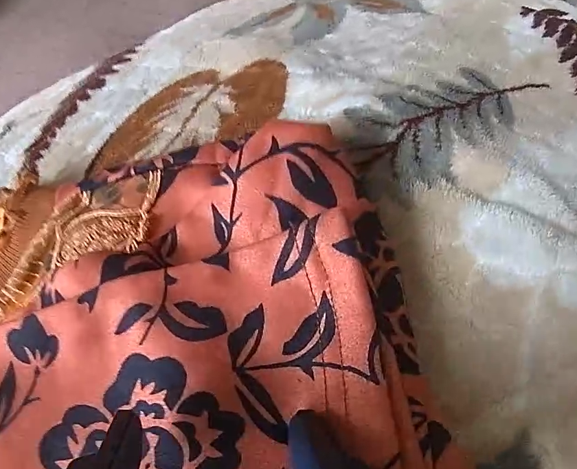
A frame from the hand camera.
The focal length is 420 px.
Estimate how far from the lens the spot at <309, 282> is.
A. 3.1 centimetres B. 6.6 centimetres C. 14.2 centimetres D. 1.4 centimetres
C

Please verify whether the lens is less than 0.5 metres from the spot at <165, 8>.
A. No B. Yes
B

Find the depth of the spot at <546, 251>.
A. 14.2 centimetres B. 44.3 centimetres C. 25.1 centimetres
A

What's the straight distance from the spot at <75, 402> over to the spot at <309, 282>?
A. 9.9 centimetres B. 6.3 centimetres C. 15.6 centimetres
A

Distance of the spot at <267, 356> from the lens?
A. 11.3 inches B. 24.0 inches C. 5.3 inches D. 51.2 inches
C

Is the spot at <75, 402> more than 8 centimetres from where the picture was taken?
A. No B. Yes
B

